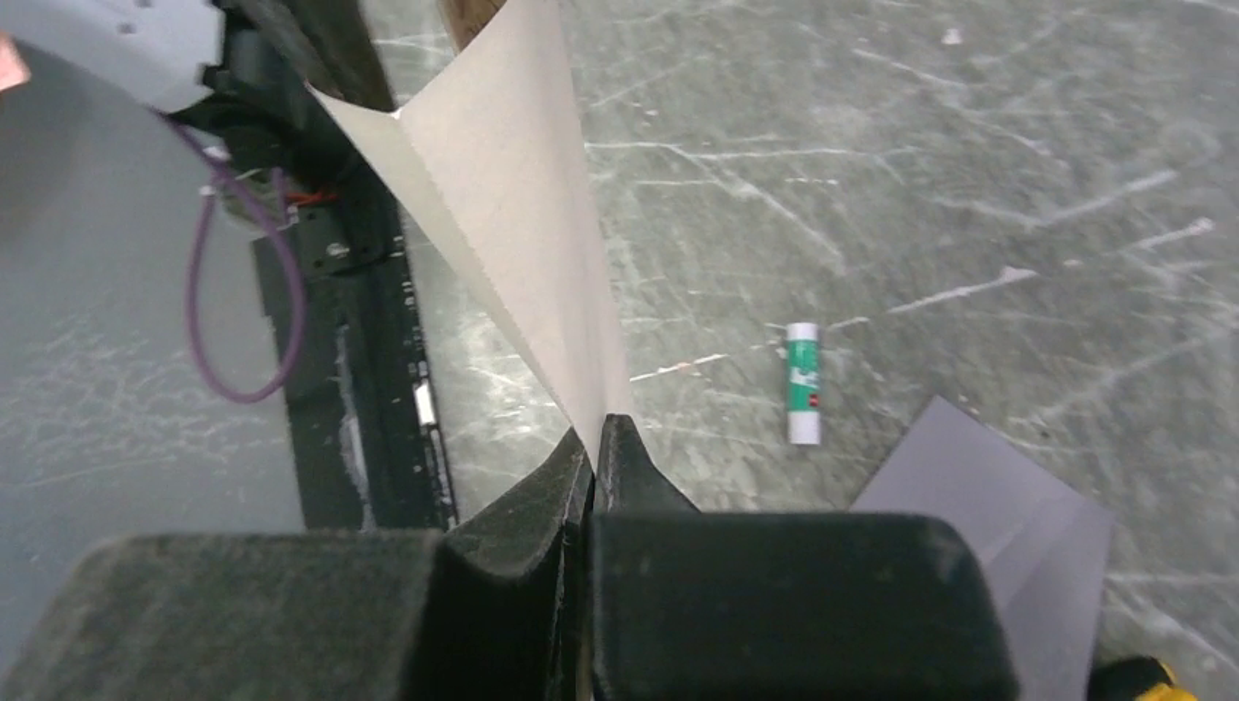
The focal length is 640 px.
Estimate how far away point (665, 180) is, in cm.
47.2
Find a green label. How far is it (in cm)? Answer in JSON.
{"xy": [802, 383], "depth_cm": 42.0}
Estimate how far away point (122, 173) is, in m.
0.543
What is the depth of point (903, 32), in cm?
46.0
